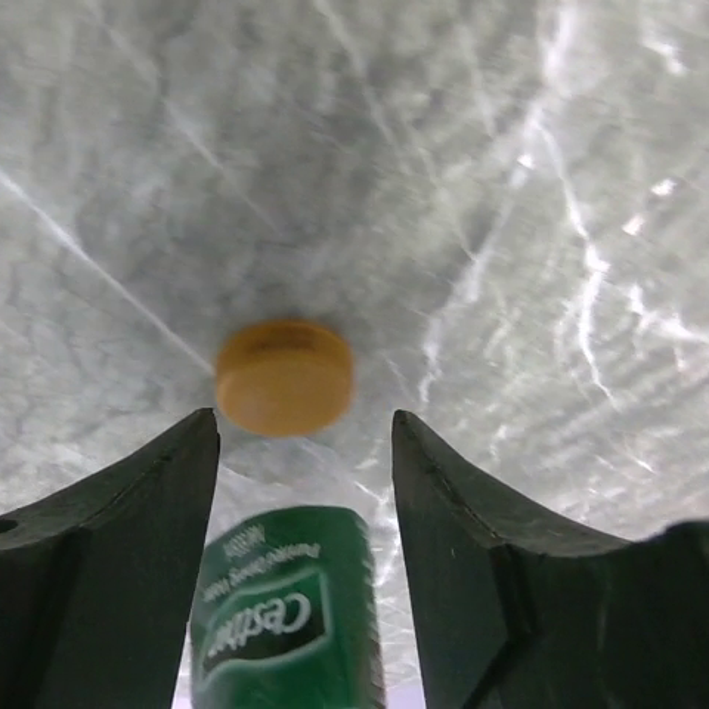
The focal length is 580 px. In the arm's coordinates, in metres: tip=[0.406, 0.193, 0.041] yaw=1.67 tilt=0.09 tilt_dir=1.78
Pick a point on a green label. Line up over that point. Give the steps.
Green label: pixel (284, 624)
Going straight down, the gripper lands at: (299, 377)
Gap right in the image ~ -0.008 m
Gap up in the image ~ -0.033 m
Image right, in the arm's axes = (cos(yaw), sin(yaw)) = (cos(1.67), sin(1.67)) = (-0.099, 0.995)
Image up, in the arm's axes = (-sin(yaw), cos(yaw)) = (-0.995, -0.099)
Move = gap right * image right + gap up * image up = -0.008 * (-0.099, 0.995) + (-0.033) * (-0.995, -0.099) = (0.034, -0.005) m
Goal = tip + move = (0.406, 0.193) + (0.034, -0.005) = (0.440, 0.188) m
Length of the move = sqrt(0.034**2 + (-0.005)**2) = 0.034 m
Lined up to begin with (within 0.02 m)? 0.034 >= 0.02, so no
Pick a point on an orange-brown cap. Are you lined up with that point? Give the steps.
Orange-brown cap: pixel (284, 370)
Going straight down, the gripper lands at: (299, 377)
Gap right in the image ~ -0.005 m
Gap up in the image ~ 0.003 m
Image right, in the arm's axes = (cos(yaw), sin(yaw)) = (cos(1.67), sin(1.67)) = (-0.099, 0.995)
Image up, in the arm's axes = (-sin(yaw), cos(yaw)) = (-0.995, -0.099)
Move = gap right * image right + gap up * image up = -0.005 * (-0.099, 0.995) + 0.003 * (-0.995, -0.099) = (-0.002, -0.005) m
Goal = tip + move = (0.406, 0.193) + (-0.002, -0.005) = (0.404, 0.188) m
Length of the move = sqrt((-0.002)**2 + (-0.005)**2) = 0.005 m
Lined up (within 0.02 m)? 0.005 < 0.02, so yes
